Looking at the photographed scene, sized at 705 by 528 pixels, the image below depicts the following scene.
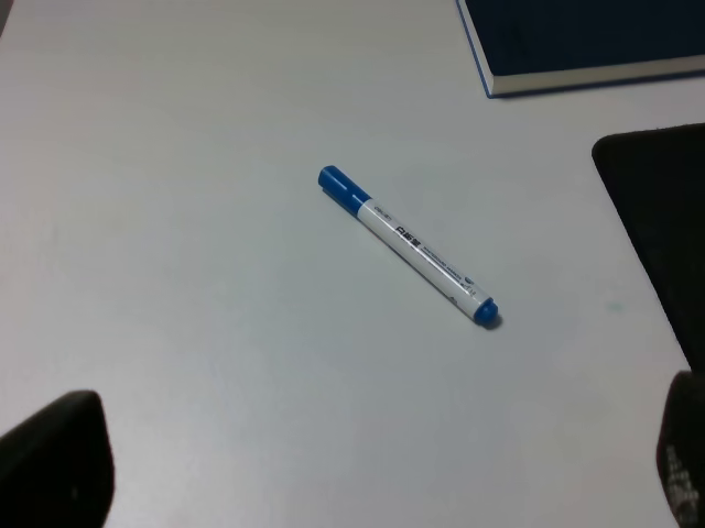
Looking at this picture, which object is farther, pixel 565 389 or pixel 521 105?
pixel 521 105

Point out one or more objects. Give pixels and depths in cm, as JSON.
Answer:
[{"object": "teal notebook", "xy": [584, 37], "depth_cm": 48.2}, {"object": "pen", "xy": [408, 245], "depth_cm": 38.4}]

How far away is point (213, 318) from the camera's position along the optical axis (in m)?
0.37

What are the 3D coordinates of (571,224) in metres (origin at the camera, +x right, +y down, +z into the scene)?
(0.130, -0.026, 0.411)

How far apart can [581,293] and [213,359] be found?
8.29 inches

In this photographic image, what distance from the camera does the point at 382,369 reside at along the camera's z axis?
358 millimetres

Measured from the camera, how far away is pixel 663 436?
12.0 cm

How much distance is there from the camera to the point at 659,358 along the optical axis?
0.37 m

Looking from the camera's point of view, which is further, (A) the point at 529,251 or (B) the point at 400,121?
(B) the point at 400,121

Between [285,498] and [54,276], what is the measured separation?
0.606 feet

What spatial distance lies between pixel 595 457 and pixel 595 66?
27.3cm

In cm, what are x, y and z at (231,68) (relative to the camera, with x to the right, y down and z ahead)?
(-9.0, -14.1, 47.5)

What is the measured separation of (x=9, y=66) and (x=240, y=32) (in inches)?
6.39

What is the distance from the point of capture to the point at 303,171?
429 mm

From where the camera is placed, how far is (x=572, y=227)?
41.1 centimetres

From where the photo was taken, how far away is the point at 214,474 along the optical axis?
12.84 inches

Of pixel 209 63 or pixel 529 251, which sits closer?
pixel 529 251

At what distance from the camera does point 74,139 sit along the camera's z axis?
1.437 feet
